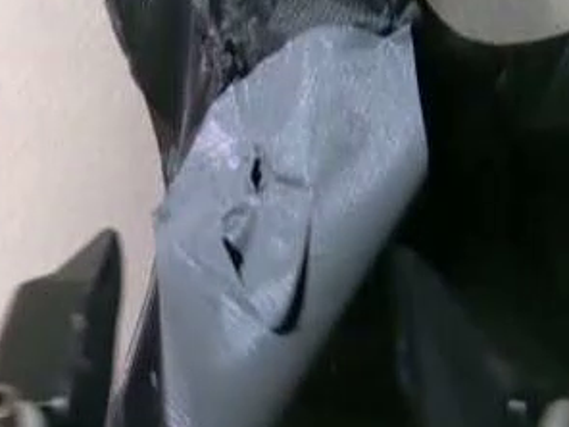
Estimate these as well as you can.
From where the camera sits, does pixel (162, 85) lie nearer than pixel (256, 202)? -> No
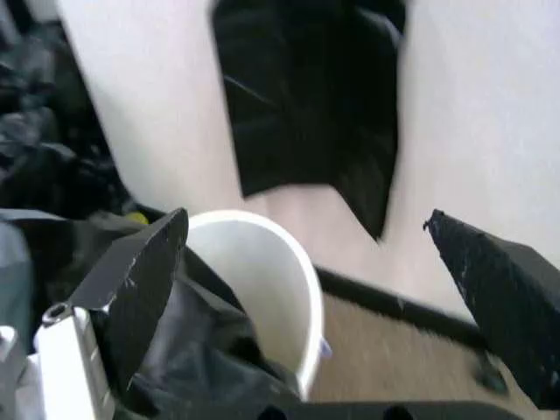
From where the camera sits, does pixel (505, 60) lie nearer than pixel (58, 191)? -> Yes
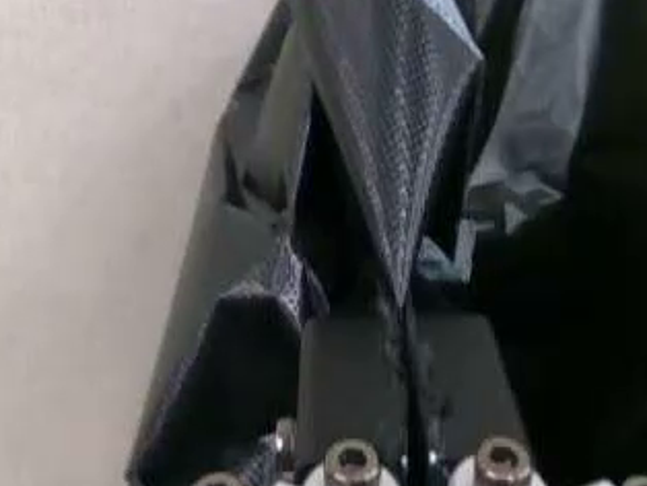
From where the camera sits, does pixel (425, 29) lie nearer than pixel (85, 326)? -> Yes
